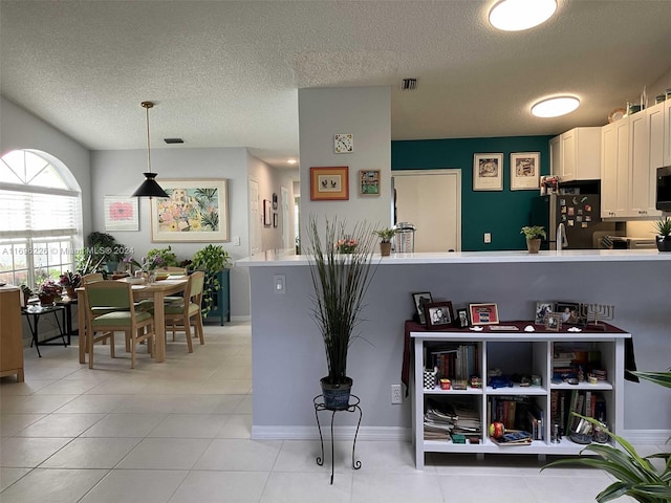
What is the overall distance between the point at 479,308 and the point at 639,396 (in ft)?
3.72

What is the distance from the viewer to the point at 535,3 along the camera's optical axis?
281 centimetres

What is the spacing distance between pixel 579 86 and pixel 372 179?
216cm

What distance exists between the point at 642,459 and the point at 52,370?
15.6ft

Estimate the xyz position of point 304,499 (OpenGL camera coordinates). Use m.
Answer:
(-0.15, -1.22, -2.28)

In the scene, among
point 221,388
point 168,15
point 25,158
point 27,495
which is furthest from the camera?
point 25,158

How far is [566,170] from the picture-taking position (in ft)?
17.2

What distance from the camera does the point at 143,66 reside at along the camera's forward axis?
12.8 ft

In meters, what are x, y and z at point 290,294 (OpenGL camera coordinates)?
(-0.28, -0.27, -2.90)

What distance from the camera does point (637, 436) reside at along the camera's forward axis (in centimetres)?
277

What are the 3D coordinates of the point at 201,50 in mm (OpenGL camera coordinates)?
(-1043, 1567, -3619)

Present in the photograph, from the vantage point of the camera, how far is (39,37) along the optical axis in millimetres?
3477

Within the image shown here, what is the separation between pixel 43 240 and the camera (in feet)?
18.4

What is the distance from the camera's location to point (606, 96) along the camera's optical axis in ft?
15.1

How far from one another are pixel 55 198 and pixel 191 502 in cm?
492

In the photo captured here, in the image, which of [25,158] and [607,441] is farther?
[25,158]

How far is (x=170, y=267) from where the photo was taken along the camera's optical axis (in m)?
5.82

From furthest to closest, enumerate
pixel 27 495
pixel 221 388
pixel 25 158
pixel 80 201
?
pixel 80 201 → pixel 25 158 → pixel 221 388 → pixel 27 495

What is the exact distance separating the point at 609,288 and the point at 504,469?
1212 mm

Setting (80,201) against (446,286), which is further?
(80,201)

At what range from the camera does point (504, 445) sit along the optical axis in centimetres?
249

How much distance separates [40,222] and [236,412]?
12.6ft

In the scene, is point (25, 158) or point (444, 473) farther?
point (25, 158)
